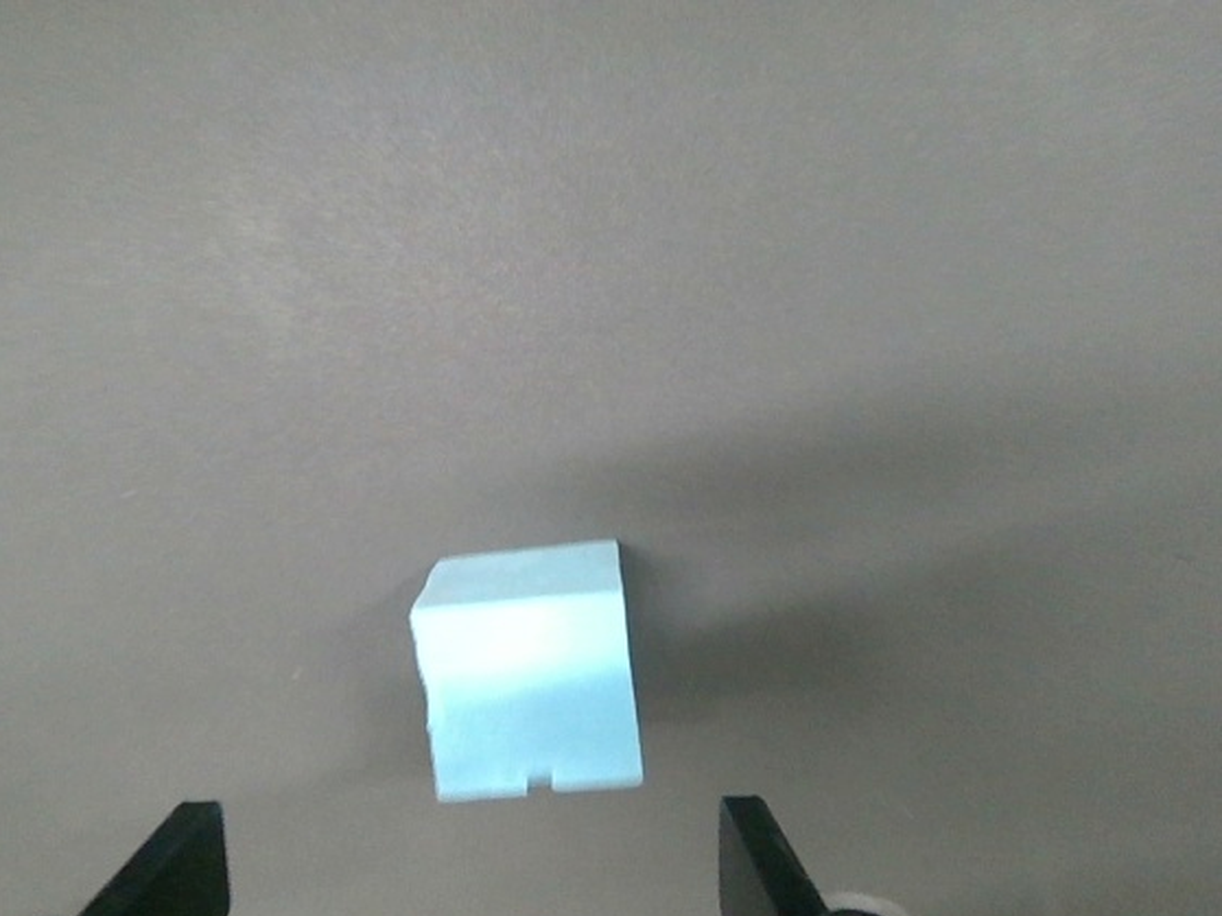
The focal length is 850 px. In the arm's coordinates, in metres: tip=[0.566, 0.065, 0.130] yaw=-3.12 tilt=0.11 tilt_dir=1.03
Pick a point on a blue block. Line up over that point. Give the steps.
Blue block: at (519, 628)
Going straight down, the gripper lands at: (507, 712)
Gap right in the image ≈ 0.004 m
Gap up in the image ≈ 0.024 m
Image right, in the arm's axes = (cos(yaw), sin(yaw)) = (cos(-3.12), sin(-3.12)) = (-1.000, -0.022)
Image up, in the arm's axes = (-sin(yaw), cos(yaw)) = (0.022, -1.000)
Move = gap right × image right + gap up × image up = 0.004 × (-1.000, -0.022) + 0.024 × (0.022, -1.000) = (-0.003, -0.024) m
Goal = tip + move = (0.566, 0.065) + (-0.003, -0.024) = (0.563, 0.041) m
Length of the move = √((-0.003)² + (-0.024)²) = 0.024 m
Lined up before the move (within 0.02 m)? 0.024 ≥ 0.02, so no
